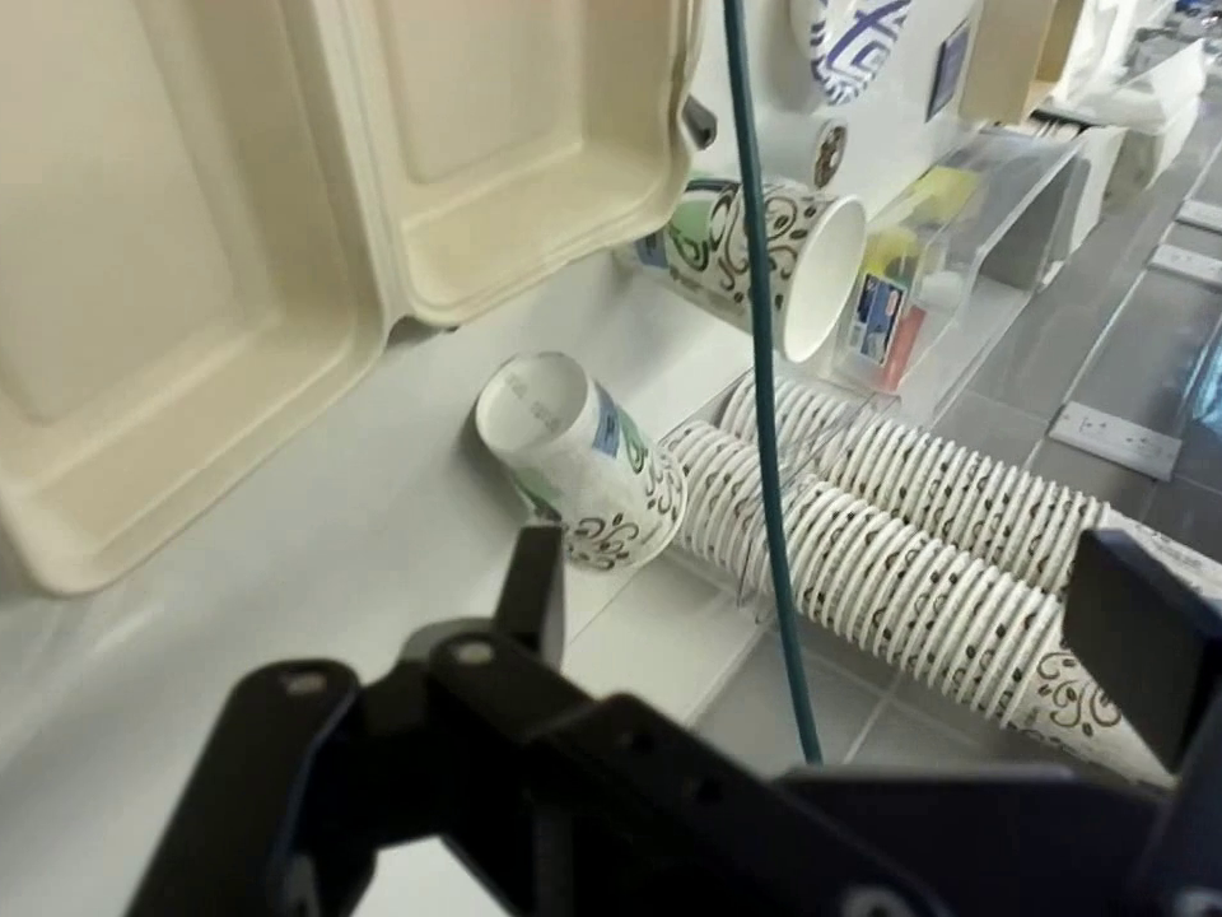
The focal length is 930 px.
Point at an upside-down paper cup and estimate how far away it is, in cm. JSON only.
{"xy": [588, 464], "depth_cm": 45.8}
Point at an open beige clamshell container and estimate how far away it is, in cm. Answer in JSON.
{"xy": [161, 241], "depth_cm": 28.6}
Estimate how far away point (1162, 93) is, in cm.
123.2
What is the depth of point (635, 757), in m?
0.088
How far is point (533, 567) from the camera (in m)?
0.138
